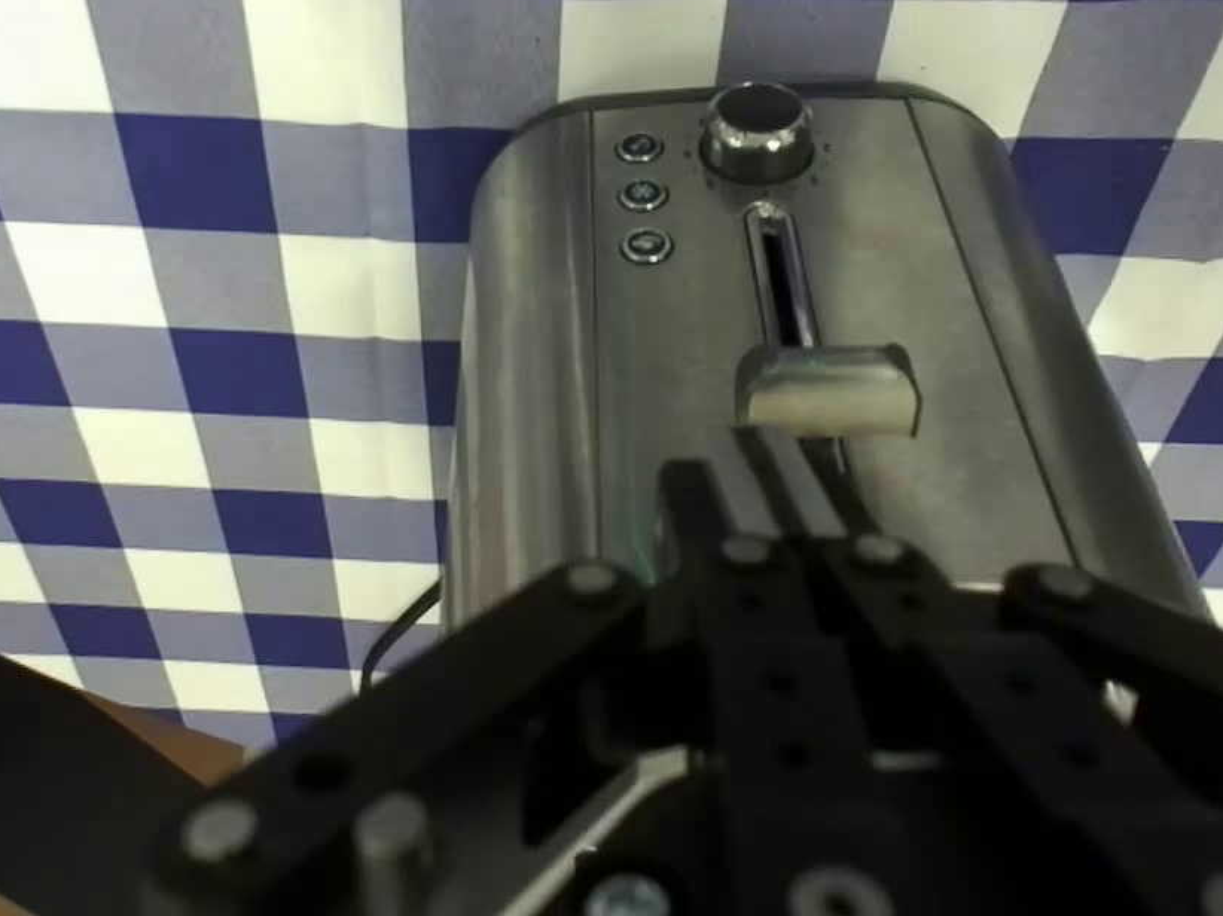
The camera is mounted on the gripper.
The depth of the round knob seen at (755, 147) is 10.2 inches.
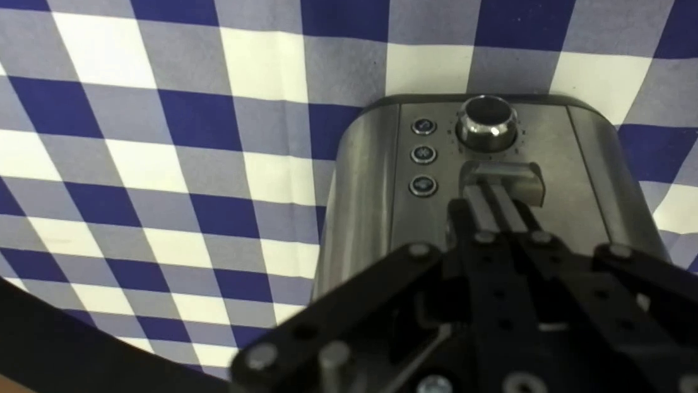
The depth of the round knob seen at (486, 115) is 8.0 inches.
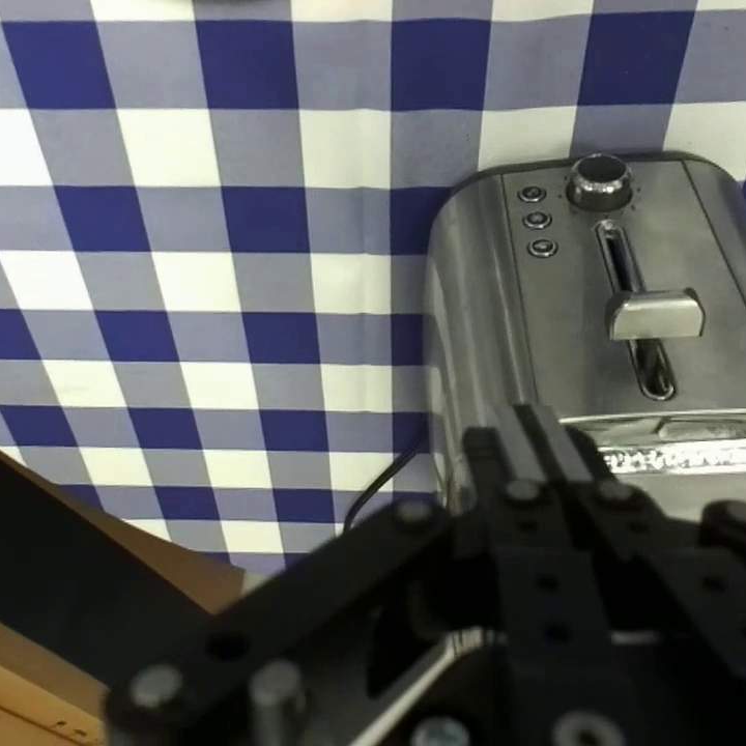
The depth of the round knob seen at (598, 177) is 12.9 inches.
